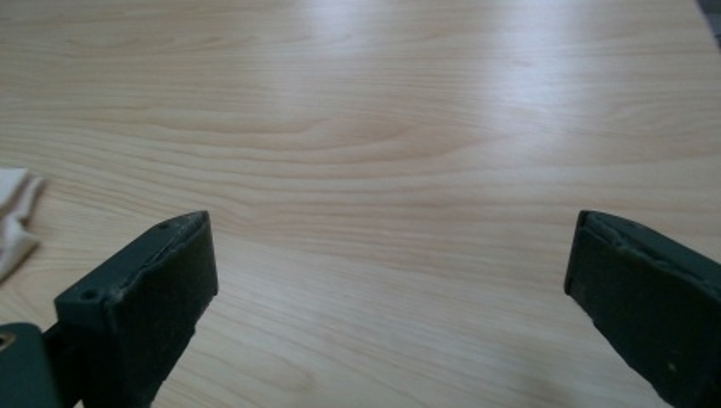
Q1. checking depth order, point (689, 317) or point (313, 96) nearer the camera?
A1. point (689, 317)

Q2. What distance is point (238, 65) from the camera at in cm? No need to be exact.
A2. 27 cm

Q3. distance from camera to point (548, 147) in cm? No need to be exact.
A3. 17 cm

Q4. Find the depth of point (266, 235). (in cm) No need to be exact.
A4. 16 cm

